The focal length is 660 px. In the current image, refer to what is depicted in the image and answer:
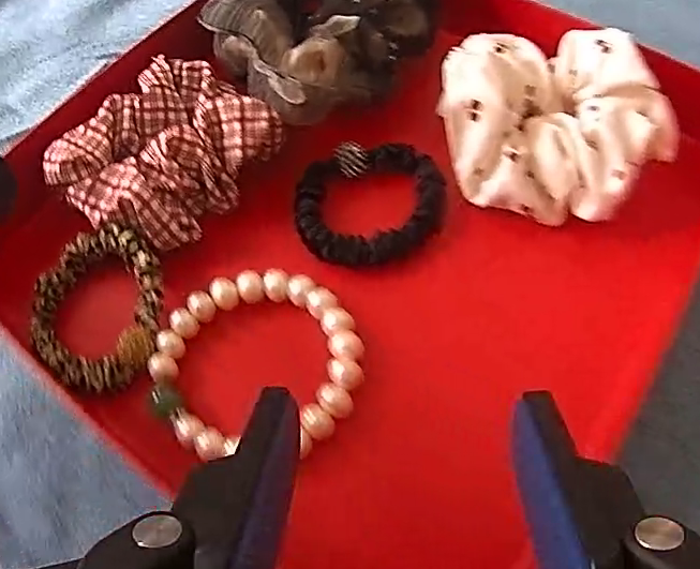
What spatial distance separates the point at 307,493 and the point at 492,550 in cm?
5.7

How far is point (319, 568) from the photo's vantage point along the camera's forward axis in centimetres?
17.7

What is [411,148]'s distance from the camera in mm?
246

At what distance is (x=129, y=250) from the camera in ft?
0.73

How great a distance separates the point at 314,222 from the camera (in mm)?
232

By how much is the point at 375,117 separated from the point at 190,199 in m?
0.08

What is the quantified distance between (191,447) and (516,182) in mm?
139

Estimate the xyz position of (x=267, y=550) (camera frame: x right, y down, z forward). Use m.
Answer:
(-0.012, 0.038, 0.088)

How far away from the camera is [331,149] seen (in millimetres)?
255

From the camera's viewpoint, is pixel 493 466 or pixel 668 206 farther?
pixel 668 206

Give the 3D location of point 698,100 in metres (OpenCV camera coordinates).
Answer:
(0.140, -0.073, 0.232)

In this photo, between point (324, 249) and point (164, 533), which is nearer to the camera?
point (164, 533)

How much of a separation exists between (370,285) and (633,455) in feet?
0.34

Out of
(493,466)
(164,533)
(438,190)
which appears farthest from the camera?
(438,190)

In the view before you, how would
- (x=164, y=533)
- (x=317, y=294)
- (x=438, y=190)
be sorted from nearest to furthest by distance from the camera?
(x=164, y=533) → (x=317, y=294) → (x=438, y=190)

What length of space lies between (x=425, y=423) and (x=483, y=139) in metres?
0.10

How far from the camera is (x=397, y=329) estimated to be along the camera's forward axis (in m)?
0.21

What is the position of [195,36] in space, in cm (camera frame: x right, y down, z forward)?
(-7.0, -10.9, 27.4)

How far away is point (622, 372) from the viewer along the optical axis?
198 millimetres

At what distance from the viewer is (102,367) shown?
0.21 metres

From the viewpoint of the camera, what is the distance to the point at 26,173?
0.787 feet

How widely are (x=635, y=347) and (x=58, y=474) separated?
19.4 centimetres

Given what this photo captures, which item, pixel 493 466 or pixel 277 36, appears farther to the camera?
pixel 277 36
